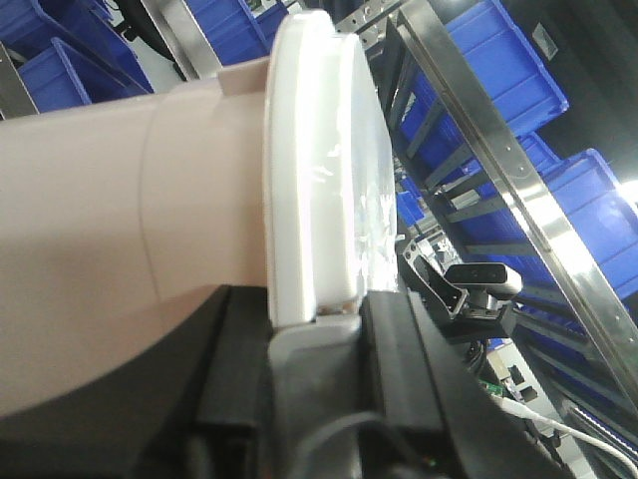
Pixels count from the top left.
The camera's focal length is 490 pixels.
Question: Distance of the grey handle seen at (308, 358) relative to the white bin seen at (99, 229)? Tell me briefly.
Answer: About 5.9cm.

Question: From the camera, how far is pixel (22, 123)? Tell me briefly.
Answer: Depth: 14.3cm.

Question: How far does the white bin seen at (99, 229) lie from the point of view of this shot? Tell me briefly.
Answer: It's about 11.5cm away.

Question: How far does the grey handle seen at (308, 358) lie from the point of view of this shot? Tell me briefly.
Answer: It's roughly 9.5cm from the lens.

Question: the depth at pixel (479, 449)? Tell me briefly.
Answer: 6.6cm from the camera.

